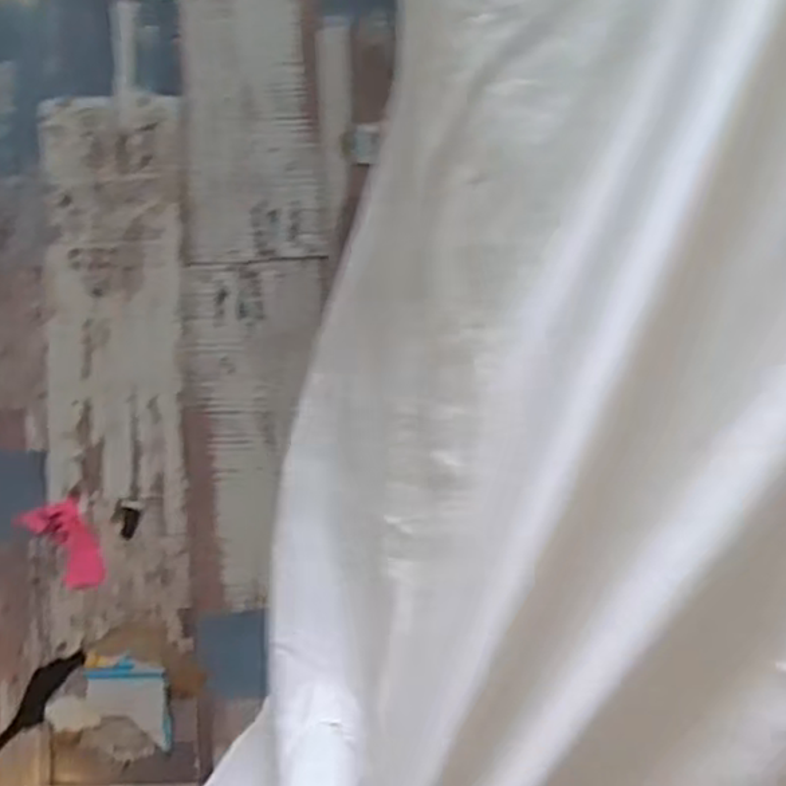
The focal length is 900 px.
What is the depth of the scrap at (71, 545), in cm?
103.5
